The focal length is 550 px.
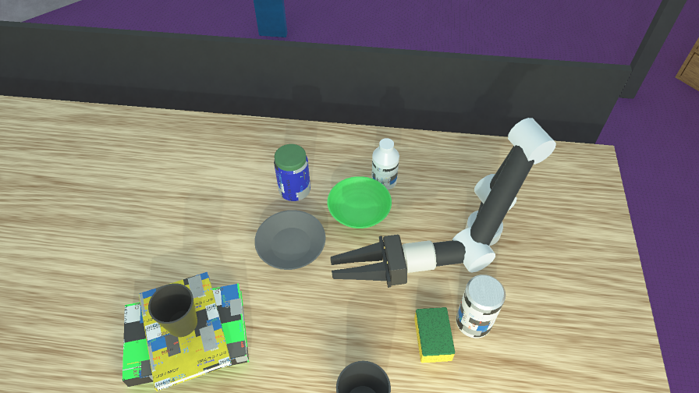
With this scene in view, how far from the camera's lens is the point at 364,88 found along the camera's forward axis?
138.1 cm

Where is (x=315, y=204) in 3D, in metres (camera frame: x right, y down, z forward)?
(-0.073, 0.018, 1.183)

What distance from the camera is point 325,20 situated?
2.77m

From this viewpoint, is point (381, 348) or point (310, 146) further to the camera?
point (310, 146)

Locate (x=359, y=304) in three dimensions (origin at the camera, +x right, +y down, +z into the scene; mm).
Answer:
(18, 203, 1041)

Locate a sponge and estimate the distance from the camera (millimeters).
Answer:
(434, 334), 964 millimeters

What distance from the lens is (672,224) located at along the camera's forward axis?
6.606ft

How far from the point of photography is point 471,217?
1.12 m

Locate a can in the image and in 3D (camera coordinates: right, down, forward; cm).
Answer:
[480,306], at (21.4, 18.0, 90.6)

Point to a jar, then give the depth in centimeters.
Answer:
[292, 172], 111.0 centimeters

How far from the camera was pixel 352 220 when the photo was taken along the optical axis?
3.783 ft

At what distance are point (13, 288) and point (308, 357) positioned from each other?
0.59 meters

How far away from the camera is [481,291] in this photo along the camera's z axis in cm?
92.1

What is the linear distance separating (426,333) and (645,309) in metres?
0.42

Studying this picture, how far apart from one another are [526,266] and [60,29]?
121.6cm

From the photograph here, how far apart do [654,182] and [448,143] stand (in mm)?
1266

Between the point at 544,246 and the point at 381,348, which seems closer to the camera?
the point at 381,348

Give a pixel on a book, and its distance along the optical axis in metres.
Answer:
(190,348), 0.943 metres

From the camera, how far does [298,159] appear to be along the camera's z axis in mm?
1108

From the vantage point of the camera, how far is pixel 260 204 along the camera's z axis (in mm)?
1184

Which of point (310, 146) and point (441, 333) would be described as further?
point (310, 146)
